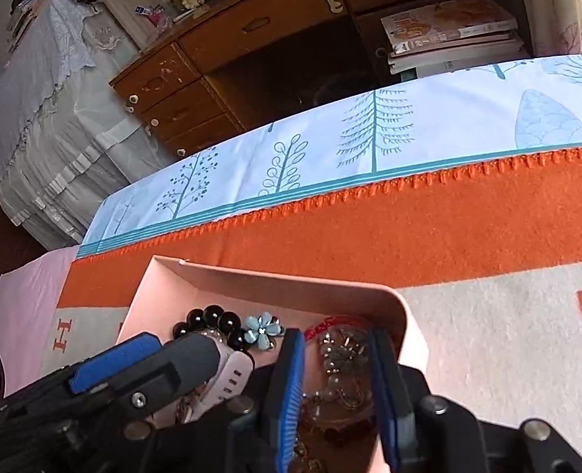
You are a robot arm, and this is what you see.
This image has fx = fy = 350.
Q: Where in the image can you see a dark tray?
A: I can't see the dark tray here.
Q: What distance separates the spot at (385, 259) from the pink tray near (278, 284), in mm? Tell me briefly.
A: Straight-line distance, the spot at (385, 259) to the pink tray near (278, 284): 64 mm.
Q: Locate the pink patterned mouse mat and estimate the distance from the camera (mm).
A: I don't see any pink patterned mouse mat in this image.
